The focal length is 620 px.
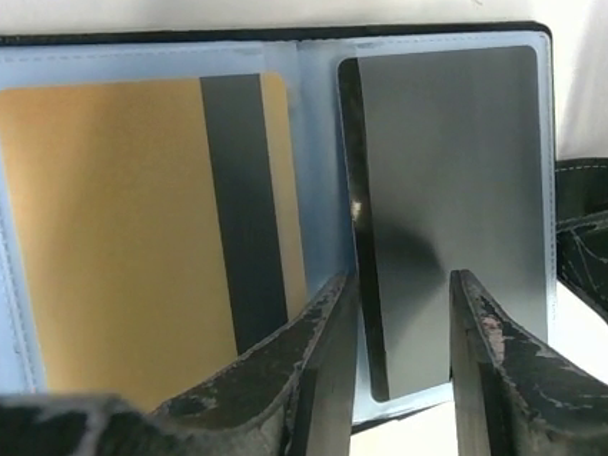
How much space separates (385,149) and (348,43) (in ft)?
0.08

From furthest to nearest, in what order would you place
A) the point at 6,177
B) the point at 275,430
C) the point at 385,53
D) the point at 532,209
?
the point at 532,209, the point at 385,53, the point at 6,177, the point at 275,430

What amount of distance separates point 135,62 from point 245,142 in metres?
0.03

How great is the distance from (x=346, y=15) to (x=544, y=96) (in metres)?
0.06

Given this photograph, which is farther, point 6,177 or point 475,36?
point 475,36

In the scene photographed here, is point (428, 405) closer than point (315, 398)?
No

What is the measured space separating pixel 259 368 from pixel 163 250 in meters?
0.04

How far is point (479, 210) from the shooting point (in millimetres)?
152

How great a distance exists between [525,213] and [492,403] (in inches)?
3.74

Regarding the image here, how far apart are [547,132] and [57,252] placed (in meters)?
0.12

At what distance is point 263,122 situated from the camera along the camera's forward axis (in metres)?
0.13

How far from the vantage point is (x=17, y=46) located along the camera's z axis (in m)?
0.12

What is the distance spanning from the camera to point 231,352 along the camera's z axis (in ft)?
0.44

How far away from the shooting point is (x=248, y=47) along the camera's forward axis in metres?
0.13

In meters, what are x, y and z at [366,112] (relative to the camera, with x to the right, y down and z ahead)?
(0.014, -0.026, 0.137)

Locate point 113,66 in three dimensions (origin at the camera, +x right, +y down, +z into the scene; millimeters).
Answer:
(-34, -29, 118)

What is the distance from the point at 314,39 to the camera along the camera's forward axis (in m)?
0.14

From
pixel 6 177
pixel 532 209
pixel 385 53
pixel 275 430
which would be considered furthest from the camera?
pixel 532 209

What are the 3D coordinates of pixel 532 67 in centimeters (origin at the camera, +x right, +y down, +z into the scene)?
(5.9, -4.1, 15.1)

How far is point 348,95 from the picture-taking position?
0.14 metres

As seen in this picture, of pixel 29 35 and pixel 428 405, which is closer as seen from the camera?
pixel 29 35

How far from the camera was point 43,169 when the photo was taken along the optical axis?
4.62 inches

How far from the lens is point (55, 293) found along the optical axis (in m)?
0.12
